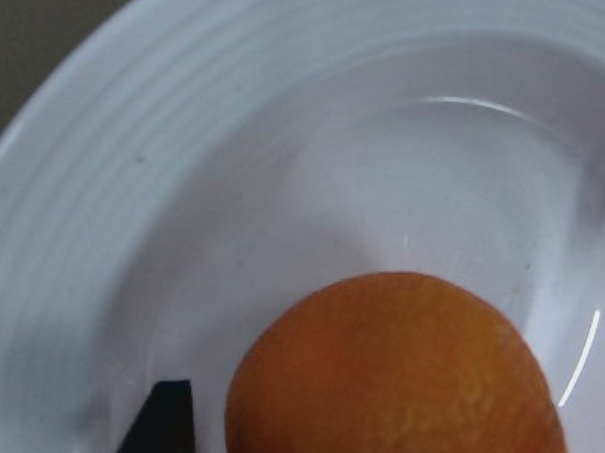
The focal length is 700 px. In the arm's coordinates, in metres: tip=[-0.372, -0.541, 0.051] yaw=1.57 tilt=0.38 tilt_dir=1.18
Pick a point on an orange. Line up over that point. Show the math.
Orange: pixel (391, 393)
Where the gripper would land: (401, 397)
Offset right in the picture ≈ -0.006 m
Offset up in the picture ≈ 0.008 m
Picture right, in the arm's axes = (cos(yaw), sin(yaw)) = (cos(1.57), sin(1.57)) = (0.001, 1.000)
Picture up, in the arm's axes = (-sin(yaw), cos(yaw)) = (-1.000, 0.001)
Move = offset right · picture right + offset up · picture up = -0.006 · (0.001, 1.000) + 0.008 · (-1.000, 0.001) = (-0.008, -0.006) m
New position = tip + move = (-0.372, -0.541) + (-0.008, -0.006) = (-0.380, -0.547) m
Distance to move = √((-0.008)² + (-0.006)²) = 0.010 m
Lined up before moving (within 0.02 m)? 0.010 < 0.02, so yes
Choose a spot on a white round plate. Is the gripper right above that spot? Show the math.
White round plate: pixel (485, 84)
Where the gripper would land: (401, 397)
Offset right in the picture ≈ 0.039 m
Offset up in the picture ≈ 0.066 m
Picture right, in the arm's axes = (cos(yaw), sin(yaw)) = (cos(1.57), sin(1.57)) = (0.001, 1.000)
Picture up, in the arm's axes = (-sin(yaw), cos(yaw)) = (-1.000, 0.001)
Move = offset right · picture right + offset up · picture up = 0.039 · (0.001, 1.000) + 0.066 · (-1.000, 0.001) = (-0.066, 0.039) m
New position = tip + move = (-0.372, -0.541) + (-0.066, 0.039) = (-0.438, -0.502) m
Distance to move = √((-0.066)² + 0.039²) = 0.077 m
Lined up (within 0.02 m)? 0.077 ≥ 0.02, so no
